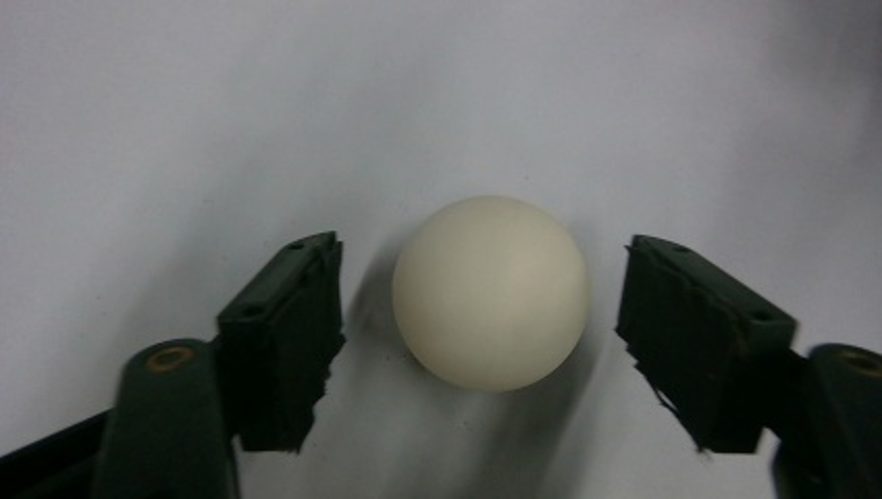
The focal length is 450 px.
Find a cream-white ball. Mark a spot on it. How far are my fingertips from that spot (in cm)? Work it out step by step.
Where the fingertips would meet: pixel (479, 279), depth ≈ 11.4 cm
Cream-white ball: pixel (491, 273), depth ≈ 7.8 cm
Ahead = object depth − fingertip depth = 7.8 − 11.4 = -3.6 cm
Right of the fingertips ≈ -0.1 cm
Down from the fingertips ≈ -0.3 cm
Distance = √(ahead² + right² + down²) = √((-3.6)² + (-0.1)² + (-0.3)²) = 3.6 cm
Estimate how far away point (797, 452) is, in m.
0.06
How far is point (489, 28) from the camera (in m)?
0.14
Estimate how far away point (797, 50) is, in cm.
14.1
